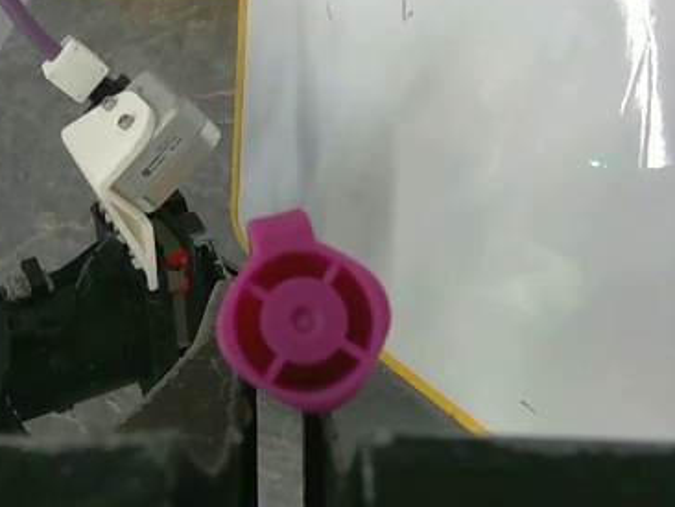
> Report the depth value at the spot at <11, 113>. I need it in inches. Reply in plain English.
The spot at <11, 113> has a depth from the camera of 24.7 inches.
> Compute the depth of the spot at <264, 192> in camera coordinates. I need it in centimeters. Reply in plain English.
Seen from the camera, the spot at <264, 192> lies at a depth of 38.4 centimeters.
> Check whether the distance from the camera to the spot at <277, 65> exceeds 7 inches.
yep
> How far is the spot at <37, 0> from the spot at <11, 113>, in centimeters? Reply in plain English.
From the spot at <37, 0> to the spot at <11, 113> it is 12.1 centimeters.
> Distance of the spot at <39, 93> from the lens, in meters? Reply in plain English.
The distance between the lens and the spot at <39, 93> is 0.611 meters.
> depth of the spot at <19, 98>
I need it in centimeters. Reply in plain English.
The distance from the camera to the spot at <19, 98> is 62.8 centimeters.
